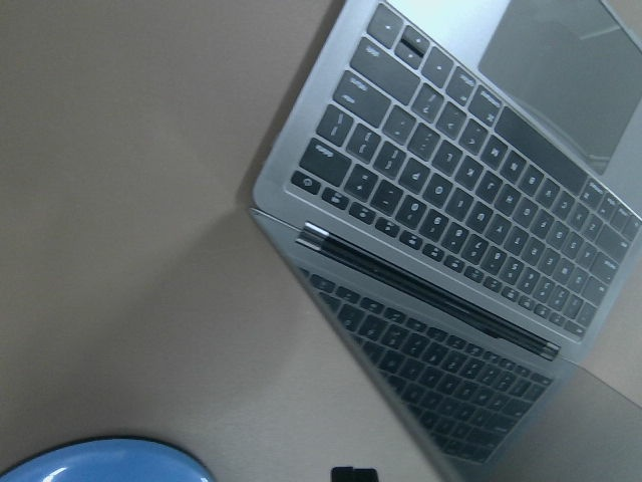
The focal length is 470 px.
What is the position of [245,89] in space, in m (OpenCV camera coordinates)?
(-0.036, -0.073, 0.221)

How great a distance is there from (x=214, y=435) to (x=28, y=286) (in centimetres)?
12.5

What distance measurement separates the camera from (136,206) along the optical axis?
21.4 centimetres

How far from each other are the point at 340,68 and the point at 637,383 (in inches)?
15.84

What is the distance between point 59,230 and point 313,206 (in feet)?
0.388

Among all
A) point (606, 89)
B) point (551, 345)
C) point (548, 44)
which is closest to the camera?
point (548, 44)

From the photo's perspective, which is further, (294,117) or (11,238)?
(294,117)

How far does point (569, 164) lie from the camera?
31.1cm

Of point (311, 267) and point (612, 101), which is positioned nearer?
point (311, 267)

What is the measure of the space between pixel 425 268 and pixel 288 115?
0.403 ft

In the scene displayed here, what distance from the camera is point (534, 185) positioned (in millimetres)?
302

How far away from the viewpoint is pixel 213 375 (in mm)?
250

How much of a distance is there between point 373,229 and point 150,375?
140 mm

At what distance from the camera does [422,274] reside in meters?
0.283

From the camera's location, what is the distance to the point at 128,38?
0.197 meters

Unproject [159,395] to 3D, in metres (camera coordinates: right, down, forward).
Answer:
(-0.083, 0.078, 0.241)

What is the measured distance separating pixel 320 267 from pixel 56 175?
0.132 metres

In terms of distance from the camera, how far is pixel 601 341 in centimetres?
38.6

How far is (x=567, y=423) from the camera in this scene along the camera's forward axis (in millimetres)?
374

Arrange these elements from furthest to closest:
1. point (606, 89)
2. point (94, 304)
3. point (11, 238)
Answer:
point (606, 89) → point (94, 304) → point (11, 238)

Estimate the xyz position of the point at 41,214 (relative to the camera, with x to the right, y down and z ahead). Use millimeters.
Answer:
(-120, -13, 199)

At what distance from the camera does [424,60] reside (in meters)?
0.250

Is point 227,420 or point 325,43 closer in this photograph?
point 325,43
